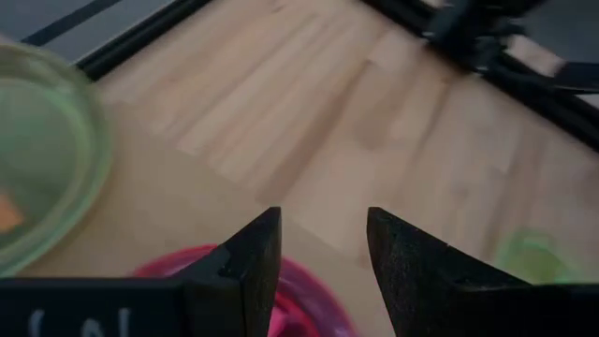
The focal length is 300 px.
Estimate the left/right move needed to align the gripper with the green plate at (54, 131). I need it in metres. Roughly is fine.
left by 0.16 metres
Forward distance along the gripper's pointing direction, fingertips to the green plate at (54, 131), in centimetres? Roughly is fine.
9 centimetres
